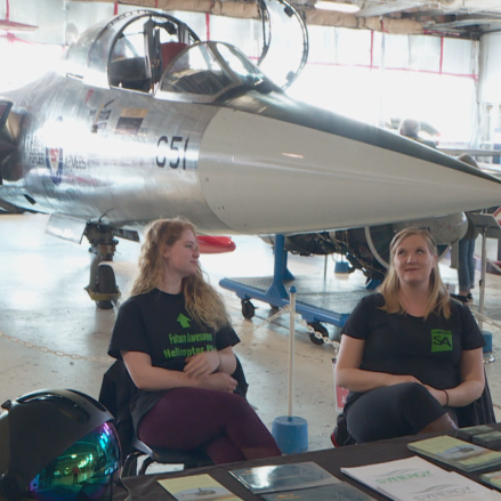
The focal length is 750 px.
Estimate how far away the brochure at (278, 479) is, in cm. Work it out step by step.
Edge pixels: (229, 472), (339, 482)
Real span ≈ 26.9 cm
Span in the image = √((339 - 229)² + (482 - 472)²) = 110 px
Depth = focal length · real span / span in the image = 750 · 26.9 / 110 = 183.4 cm
